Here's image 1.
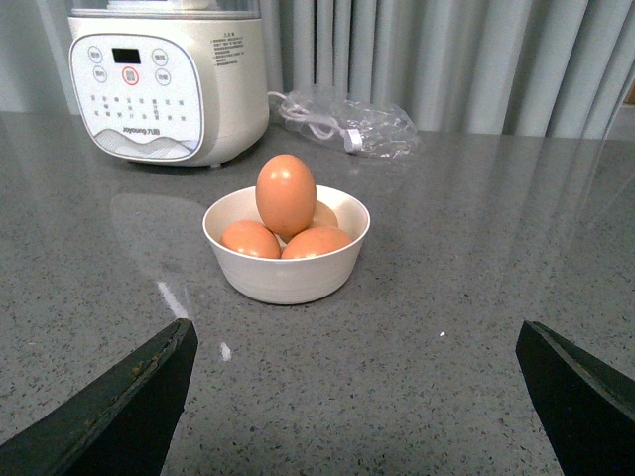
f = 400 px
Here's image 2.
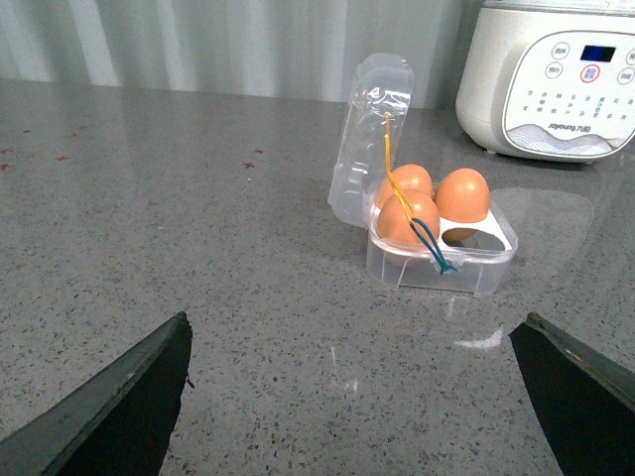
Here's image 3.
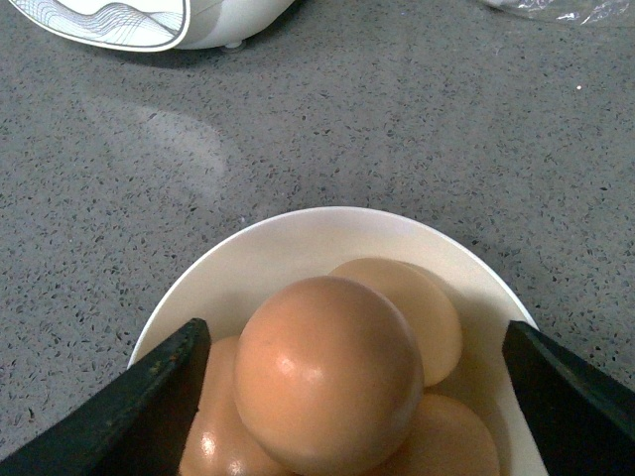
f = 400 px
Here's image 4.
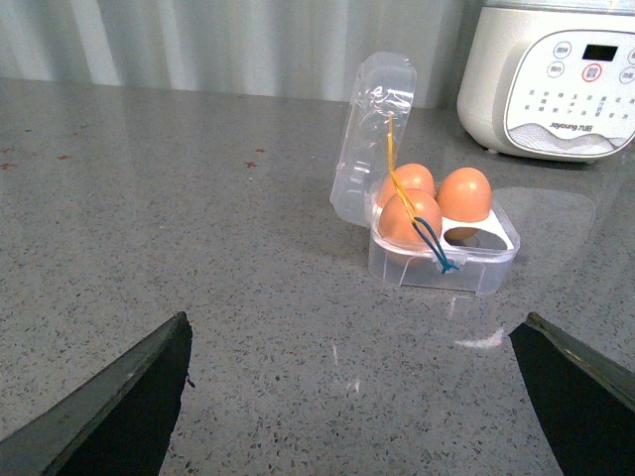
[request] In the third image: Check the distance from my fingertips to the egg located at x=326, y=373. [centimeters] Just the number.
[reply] 2.8
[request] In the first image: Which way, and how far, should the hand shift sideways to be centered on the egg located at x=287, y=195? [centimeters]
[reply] 2.9 to the left
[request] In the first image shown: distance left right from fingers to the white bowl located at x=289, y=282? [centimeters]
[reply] 2.7 to the left
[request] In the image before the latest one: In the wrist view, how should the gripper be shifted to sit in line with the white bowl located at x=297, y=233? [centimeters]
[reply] 1.5 to the left, then 0.4 up
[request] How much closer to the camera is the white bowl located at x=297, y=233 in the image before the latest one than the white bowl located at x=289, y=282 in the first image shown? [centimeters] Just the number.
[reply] 11.5
